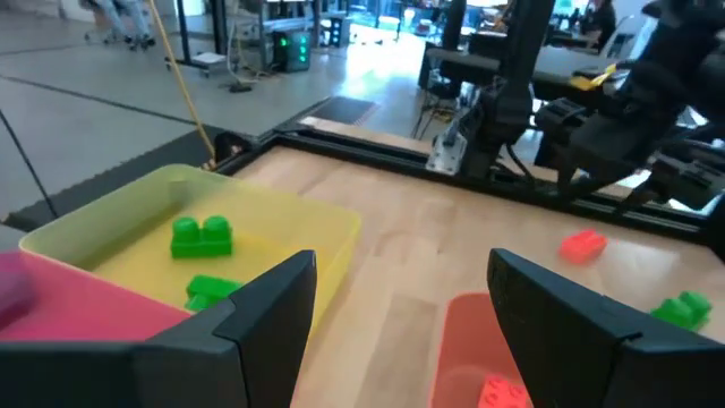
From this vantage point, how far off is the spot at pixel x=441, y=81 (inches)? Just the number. 42.2
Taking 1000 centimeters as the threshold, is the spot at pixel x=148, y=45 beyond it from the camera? No.
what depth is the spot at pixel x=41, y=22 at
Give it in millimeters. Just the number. 5239
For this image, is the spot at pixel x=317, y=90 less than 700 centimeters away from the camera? Yes.
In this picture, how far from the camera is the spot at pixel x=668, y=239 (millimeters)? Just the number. 554
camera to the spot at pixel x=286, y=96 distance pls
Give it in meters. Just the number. 3.788
